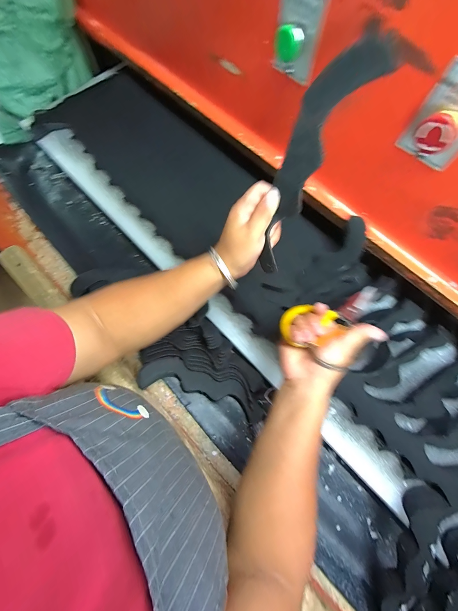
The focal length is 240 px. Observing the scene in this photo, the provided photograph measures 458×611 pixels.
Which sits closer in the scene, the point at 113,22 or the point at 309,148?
the point at 309,148

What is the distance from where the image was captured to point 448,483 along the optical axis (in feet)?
1.197

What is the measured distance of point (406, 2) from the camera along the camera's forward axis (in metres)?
0.227

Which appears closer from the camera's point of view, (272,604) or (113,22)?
(272,604)

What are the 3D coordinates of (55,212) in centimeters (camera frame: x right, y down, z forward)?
(-40.9, -22.0, 56.8)

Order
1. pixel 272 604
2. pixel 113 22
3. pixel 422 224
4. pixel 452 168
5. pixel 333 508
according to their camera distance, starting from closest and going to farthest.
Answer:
pixel 272 604
pixel 452 168
pixel 422 224
pixel 333 508
pixel 113 22

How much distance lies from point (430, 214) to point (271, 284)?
25.7cm

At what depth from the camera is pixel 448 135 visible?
24.7 cm

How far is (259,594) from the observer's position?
0.216 metres

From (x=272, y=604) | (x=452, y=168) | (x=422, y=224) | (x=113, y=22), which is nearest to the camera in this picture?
(x=272, y=604)

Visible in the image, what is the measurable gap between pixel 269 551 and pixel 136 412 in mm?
188

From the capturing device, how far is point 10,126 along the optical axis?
737 mm

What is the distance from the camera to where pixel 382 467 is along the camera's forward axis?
39.5 centimetres

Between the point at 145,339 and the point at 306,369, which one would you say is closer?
the point at 306,369

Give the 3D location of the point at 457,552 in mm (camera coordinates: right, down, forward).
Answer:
(315, 340, 332)

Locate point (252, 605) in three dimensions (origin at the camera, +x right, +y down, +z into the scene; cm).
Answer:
(2.0, 26.1, 21.0)

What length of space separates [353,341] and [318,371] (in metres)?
0.061

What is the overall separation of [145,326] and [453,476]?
519 millimetres

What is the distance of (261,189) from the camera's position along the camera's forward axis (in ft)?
0.972

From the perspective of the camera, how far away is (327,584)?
0.361 meters

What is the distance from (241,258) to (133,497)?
254 mm

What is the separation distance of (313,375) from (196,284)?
190mm

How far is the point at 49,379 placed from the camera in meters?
0.234
